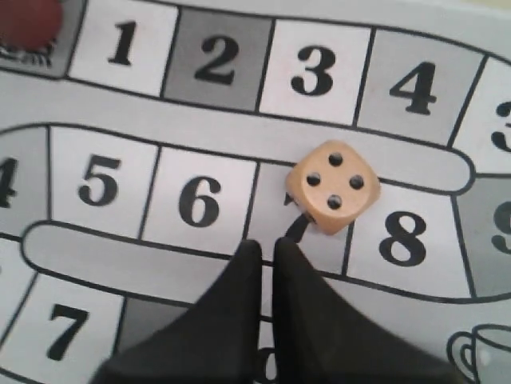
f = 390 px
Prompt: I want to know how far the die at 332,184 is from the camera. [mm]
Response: 149 mm

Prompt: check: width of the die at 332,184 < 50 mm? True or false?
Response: true

